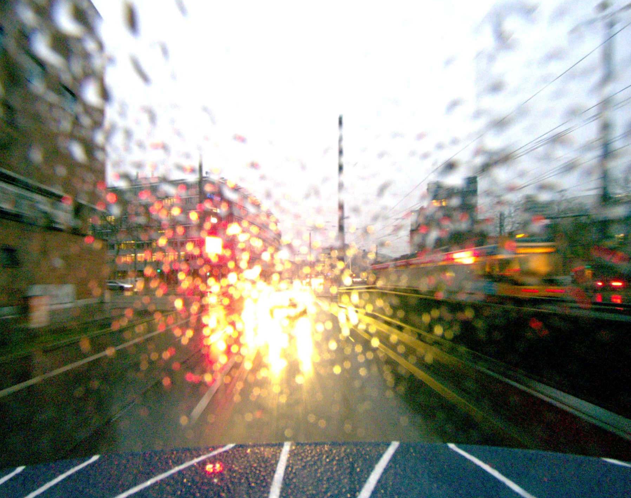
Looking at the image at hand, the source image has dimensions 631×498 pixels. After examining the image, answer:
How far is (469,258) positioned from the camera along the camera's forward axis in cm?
1744

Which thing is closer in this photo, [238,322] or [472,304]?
[238,322]

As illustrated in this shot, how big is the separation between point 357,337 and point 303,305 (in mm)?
7362

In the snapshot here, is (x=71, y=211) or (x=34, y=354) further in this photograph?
(x=71, y=211)

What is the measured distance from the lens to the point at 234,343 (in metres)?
8.16

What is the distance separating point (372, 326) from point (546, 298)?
8550 mm

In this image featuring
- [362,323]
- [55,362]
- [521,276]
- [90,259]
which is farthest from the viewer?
[90,259]

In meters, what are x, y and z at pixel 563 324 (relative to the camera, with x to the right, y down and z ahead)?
(7.61, 2.38, 10.37)

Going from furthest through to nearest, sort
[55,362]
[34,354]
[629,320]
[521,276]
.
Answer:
[521,276]
[629,320]
[34,354]
[55,362]

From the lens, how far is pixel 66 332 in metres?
10.1

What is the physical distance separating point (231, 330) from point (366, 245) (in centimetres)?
4082

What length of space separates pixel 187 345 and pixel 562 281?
15097 mm

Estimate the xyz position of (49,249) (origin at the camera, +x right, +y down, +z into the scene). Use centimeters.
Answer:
(-1430, 1, 1610)

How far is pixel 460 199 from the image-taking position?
7351cm

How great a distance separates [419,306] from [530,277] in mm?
12587

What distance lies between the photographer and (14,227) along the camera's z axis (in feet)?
45.9

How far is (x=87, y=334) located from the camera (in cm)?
984

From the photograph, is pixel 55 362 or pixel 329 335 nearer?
pixel 55 362

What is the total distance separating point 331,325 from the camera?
1081 centimetres

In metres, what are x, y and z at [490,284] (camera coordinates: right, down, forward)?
(8.00, 1.69, 15.32)

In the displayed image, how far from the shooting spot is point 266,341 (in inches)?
328

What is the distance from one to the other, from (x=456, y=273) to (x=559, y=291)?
18.4ft

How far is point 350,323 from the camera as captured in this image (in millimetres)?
10537
